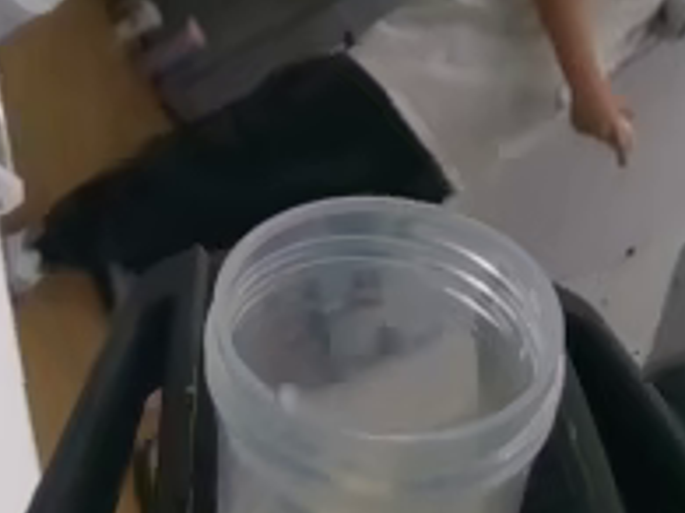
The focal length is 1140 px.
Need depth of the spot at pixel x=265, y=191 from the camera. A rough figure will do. ~219 cm
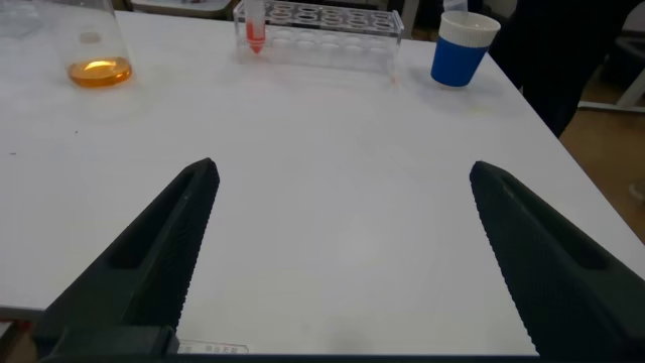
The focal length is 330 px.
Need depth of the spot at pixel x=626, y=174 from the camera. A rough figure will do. ~157 cm
